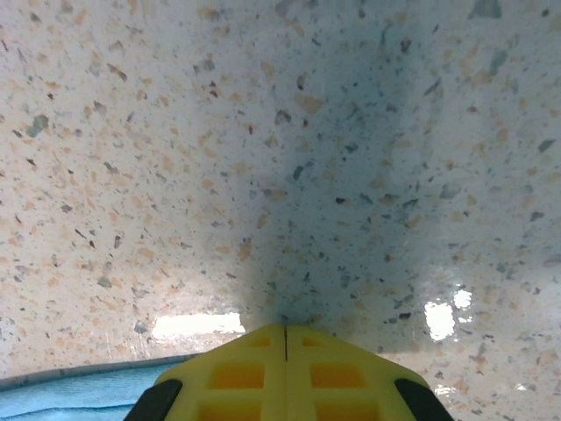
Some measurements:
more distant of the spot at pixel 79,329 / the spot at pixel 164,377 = spot at pixel 79,329
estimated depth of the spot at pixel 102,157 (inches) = 3.3
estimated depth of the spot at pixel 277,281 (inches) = 3.5
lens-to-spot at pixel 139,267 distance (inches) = 3.7
